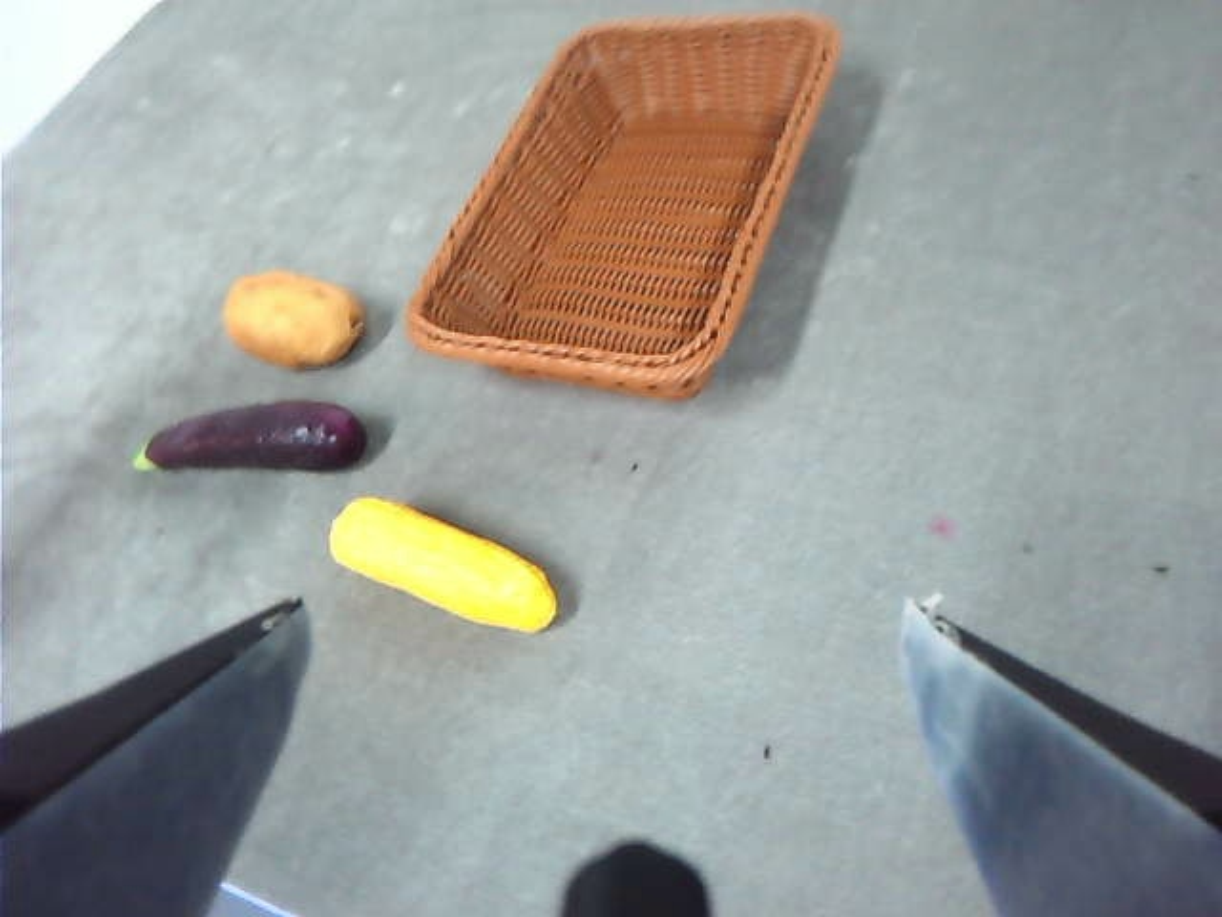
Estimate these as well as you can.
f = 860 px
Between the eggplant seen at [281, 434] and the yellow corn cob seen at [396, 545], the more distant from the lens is the eggplant.
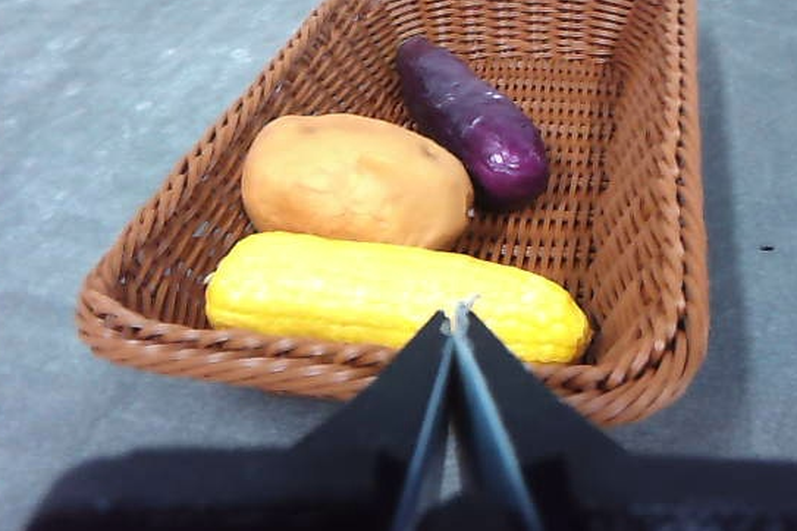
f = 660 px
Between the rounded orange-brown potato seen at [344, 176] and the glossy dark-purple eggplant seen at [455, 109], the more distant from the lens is the glossy dark-purple eggplant.
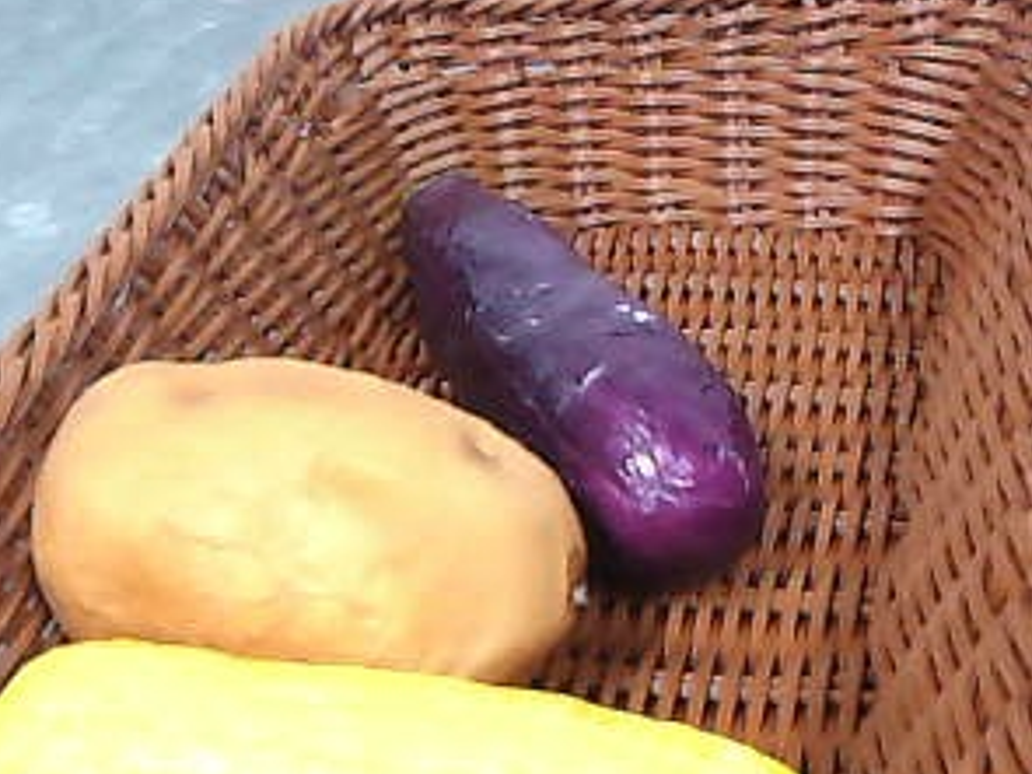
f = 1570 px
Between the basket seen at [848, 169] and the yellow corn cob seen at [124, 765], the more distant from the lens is the basket.
